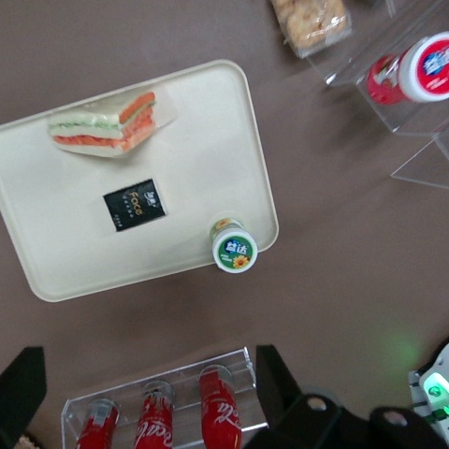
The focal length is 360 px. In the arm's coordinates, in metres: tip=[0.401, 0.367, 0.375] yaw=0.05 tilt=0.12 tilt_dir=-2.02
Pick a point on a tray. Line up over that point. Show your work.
Tray: pixel (204, 161)
Spot straight below the gripper: (184, 202)
Gap right in the image ≈ 0.027 m
Gap up in the image ≈ 0.059 m
Image right, in the arm's axes = (cos(yaw), sin(yaw)) = (cos(0.05), sin(0.05)) = (0.999, 0.050)
Image up, in the arm's axes = (-sin(yaw), cos(yaw)) = (-0.050, 0.999)
Move = gap right × image right + gap up × image up = 0.027 × (0.999, 0.050) + 0.059 × (-0.050, 0.999) = (0.024, 0.060) m
New position = tip + move = (0.401, 0.367) + (0.024, 0.060) = (0.425, 0.427) m
Distance to move = √(0.024² + 0.060²) = 0.065 m
Lined up already (within 0.02 m)? 0.065 ≥ 0.02, so no
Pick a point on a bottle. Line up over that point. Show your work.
Bottle: pixel (221, 425)
Spot straight below the gripper: (184, 202)
Gap right in the image ≈ 0.047 m
Gap up in the image ≈ -0.264 m
Image right, in the arm's axes = (cos(yaw), sin(yaw)) = (cos(0.05), sin(0.05)) = (0.999, 0.050)
Image up, in the arm's axes = (-sin(yaw), cos(yaw)) = (-0.050, 0.999)
Move = gap right × image right + gap up × image up = 0.047 × (0.999, 0.050) + (-0.264) × (-0.050, 0.999) = (0.060, -0.261) m
New position = tip + move = (0.401, 0.367) + (0.060, -0.261) = (0.461, 0.106) m
Distance to move = √(0.060² + (-0.261)²) = 0.268 m
Lined up already (within 0.02 m)? 0.268 ≥ 0.02, so no
